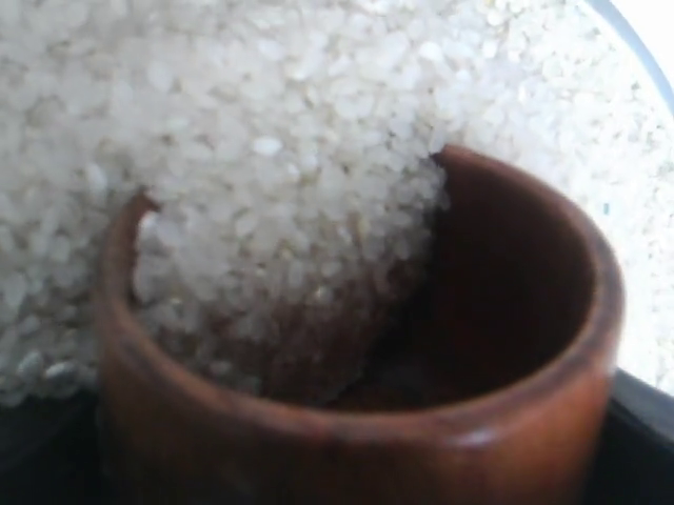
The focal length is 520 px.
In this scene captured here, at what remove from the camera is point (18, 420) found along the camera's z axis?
2.86 inches

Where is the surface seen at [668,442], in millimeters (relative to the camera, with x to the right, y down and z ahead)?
(44, 28, 69)

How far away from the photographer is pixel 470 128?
113 millimetres

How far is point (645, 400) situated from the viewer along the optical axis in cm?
7.6

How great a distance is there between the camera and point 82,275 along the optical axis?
3.21 inches

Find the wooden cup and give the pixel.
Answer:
[454,421]

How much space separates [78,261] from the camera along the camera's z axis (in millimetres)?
81

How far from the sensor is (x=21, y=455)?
0.067 meters

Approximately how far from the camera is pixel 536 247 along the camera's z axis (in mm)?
94

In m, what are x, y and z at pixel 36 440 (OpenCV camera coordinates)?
(-0.040, 0.028, 0.070)

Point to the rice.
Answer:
(263, 146)

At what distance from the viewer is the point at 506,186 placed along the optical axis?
97mm
